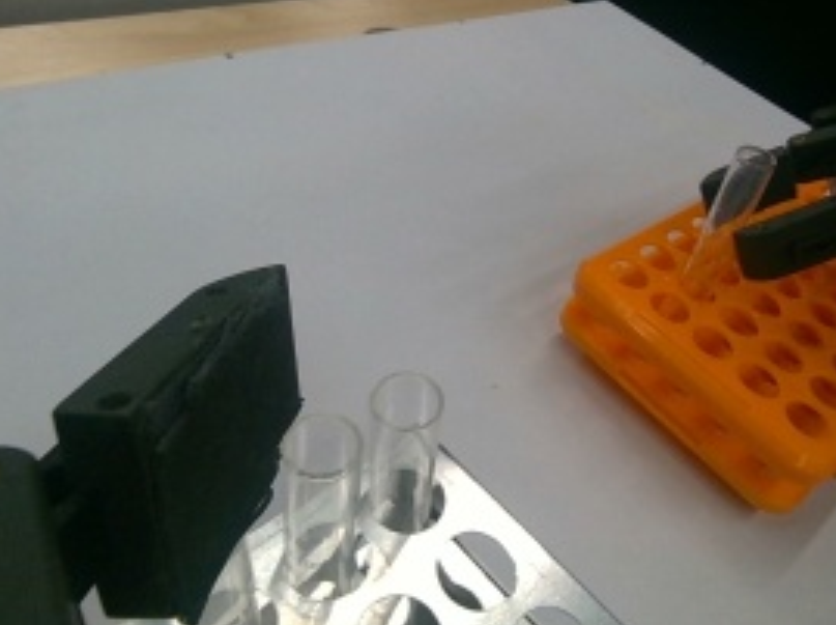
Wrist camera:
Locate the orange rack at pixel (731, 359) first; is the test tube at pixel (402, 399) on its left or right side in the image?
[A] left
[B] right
[A]
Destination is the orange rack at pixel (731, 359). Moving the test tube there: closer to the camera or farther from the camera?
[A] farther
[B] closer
[A]
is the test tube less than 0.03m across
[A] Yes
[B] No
[A]
